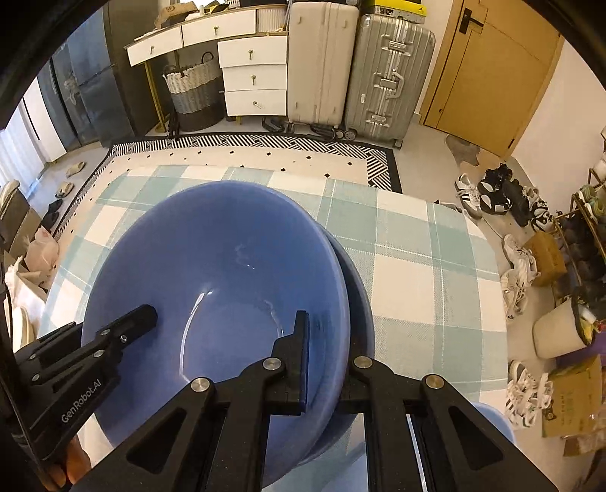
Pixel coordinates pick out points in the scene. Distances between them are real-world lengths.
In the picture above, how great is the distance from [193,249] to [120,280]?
0.234ft

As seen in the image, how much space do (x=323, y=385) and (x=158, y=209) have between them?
16.8cm

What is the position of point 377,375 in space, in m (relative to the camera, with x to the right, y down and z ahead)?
(0.022, 0.039, 0.071)

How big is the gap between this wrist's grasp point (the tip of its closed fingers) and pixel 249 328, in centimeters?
8.7

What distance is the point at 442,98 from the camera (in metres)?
1.298

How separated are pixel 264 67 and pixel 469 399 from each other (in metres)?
1.465

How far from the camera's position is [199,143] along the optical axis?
3.825 ft

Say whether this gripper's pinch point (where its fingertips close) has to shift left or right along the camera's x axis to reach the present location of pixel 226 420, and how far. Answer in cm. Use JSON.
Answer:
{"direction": "left", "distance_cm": 2.5}

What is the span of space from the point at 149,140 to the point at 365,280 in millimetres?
1819

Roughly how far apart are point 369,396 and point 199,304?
180 mm

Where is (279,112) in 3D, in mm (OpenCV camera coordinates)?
(-201, -889, 1162)

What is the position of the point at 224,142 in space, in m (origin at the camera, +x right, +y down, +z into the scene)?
(-0.529, -0.708, 1.167)

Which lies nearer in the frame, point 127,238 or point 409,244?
point 127,238

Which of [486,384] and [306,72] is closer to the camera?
[486,384]

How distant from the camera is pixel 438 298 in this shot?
10.06 inches

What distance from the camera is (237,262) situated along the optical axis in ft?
0.620

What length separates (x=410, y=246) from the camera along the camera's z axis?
289 mm

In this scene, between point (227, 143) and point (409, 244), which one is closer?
point (409, 244)

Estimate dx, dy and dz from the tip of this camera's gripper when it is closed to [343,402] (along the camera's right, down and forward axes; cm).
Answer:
(0.9, 1.0, -6.3)

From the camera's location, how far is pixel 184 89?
0.970 m

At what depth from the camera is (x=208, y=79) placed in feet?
3.295

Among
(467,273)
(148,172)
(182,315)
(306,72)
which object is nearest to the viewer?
(182,315)

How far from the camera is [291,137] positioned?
1212 mm

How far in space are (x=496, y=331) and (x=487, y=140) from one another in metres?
2.196

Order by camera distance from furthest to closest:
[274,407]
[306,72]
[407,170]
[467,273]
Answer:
[407,170], [306,72], [467,273], [274,407]

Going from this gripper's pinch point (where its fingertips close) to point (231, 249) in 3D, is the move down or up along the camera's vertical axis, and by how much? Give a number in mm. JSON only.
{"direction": "up", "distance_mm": 48}

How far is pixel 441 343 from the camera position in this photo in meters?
0.228
